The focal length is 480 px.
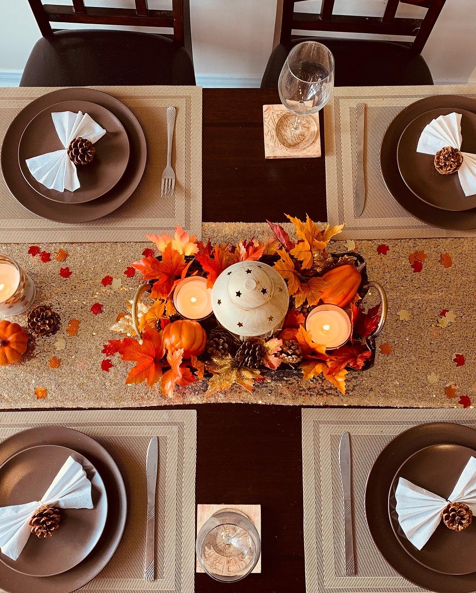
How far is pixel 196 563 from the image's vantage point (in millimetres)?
780

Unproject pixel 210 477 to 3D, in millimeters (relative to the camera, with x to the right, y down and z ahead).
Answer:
(-47, 309, 814)

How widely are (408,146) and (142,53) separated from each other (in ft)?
2.59

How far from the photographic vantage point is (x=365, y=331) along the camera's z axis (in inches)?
30.5

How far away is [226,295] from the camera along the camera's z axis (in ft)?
2.06

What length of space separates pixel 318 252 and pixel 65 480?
56cm

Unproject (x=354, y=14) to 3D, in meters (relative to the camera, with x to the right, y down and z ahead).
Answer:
(0.37, -0.89, 1.52)

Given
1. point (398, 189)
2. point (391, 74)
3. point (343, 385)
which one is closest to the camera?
point (343, 385)

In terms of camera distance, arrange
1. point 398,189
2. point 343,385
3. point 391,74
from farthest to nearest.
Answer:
point 391,74 → point 398,189 → point 343,385

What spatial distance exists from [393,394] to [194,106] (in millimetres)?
701

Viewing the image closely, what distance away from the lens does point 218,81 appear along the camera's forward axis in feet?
6.06

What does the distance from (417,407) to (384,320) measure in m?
0.22

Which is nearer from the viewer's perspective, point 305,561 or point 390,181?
point 305,561

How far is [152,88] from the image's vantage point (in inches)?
40.1

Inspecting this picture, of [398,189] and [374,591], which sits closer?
[374,591]

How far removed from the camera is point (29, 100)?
3.31ft

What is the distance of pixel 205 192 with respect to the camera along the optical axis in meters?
0.96

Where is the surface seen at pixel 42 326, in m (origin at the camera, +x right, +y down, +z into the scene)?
(-0.35, 0.05, 0.86)

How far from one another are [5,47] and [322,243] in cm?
154

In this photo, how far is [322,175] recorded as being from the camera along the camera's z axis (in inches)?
38.0

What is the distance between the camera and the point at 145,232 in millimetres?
936

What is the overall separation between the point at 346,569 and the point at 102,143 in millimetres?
891
